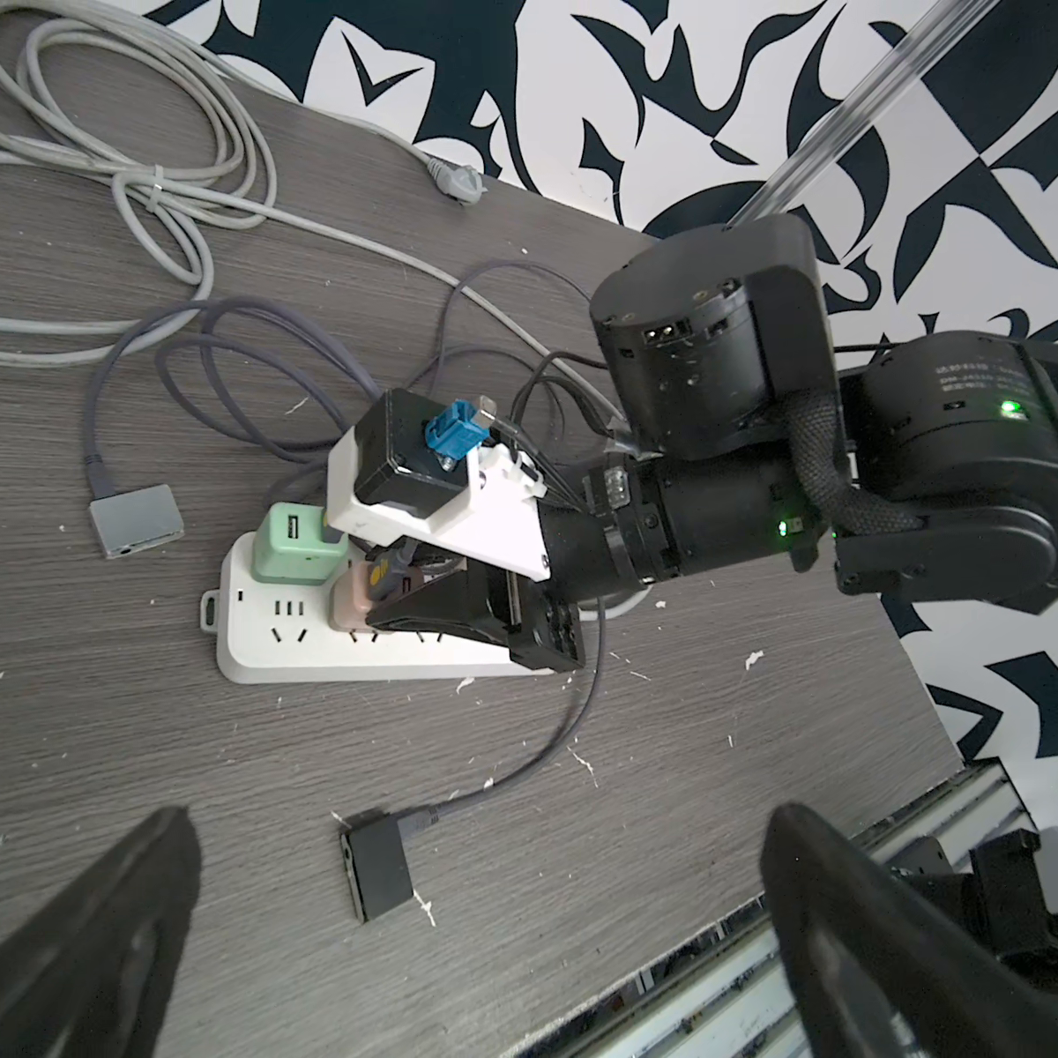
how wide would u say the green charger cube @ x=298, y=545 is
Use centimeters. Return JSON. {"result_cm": 5}
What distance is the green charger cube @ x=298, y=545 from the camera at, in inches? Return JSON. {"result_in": 12}
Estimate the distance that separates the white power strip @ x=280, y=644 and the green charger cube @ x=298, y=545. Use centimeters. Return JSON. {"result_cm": 5}
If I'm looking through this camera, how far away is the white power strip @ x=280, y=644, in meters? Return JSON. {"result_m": 0.31}
